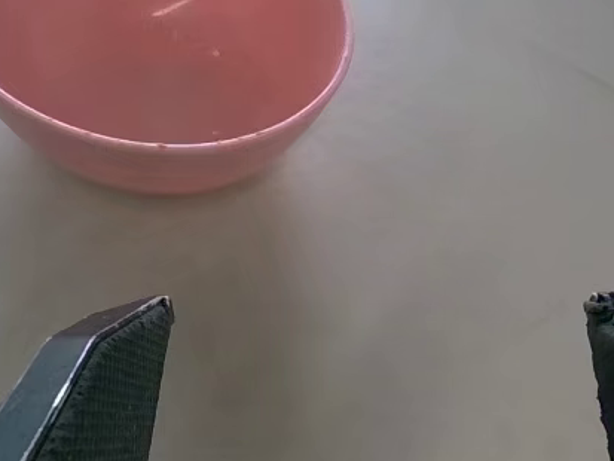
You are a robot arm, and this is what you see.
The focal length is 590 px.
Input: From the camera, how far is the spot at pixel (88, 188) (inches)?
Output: 8.0 inches
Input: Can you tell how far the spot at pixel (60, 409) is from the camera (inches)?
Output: 2.5 inches
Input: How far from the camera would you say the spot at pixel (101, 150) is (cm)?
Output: 16.4 centimetres
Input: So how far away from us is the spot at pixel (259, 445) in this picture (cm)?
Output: 16.9 centimetres
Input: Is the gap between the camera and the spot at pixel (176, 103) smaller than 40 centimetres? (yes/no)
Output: Yes
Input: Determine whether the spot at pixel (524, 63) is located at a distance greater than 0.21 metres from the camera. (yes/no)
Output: Yes
